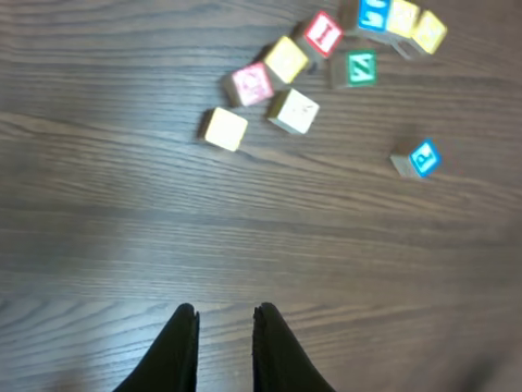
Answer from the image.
To be in line with the whitish block at pixel (293, 112), the fingertips should slide 6.5 cm right.
Relative to the jaws and in their own frame, the yellow block at pixel (286, 61) is 5.7 cm right, 4.3 cm up and 25.7 cm forward.
The lateral move that lines the hand up with the blue block at pixel (373, 16) is 14.0 cm right.
To be level with the blue block at pixel (373, 16), the gripper must still advance 29.0 cm.
